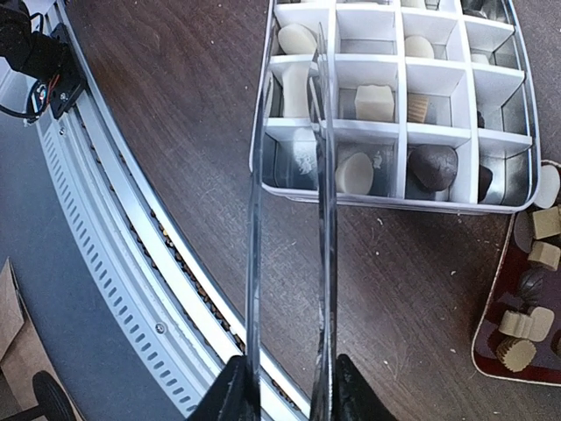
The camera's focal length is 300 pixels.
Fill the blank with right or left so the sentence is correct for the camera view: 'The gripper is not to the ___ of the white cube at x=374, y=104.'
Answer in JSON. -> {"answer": "right"}
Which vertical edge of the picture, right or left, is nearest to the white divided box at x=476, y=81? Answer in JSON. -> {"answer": "right"}
